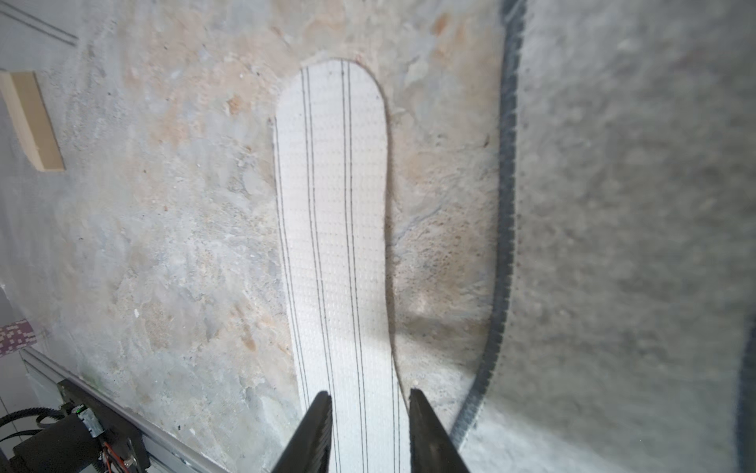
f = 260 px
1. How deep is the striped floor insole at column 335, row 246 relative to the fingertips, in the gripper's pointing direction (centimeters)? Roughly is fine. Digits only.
4
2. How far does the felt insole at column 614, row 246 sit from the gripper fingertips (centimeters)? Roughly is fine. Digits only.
9
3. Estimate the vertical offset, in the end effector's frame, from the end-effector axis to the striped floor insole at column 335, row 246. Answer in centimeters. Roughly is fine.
4 up
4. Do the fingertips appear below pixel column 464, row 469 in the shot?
no
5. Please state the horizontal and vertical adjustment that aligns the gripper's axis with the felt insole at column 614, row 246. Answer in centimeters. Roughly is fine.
7 right / 6 up
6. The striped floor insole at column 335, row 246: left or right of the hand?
left
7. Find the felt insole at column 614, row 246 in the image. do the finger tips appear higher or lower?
lower
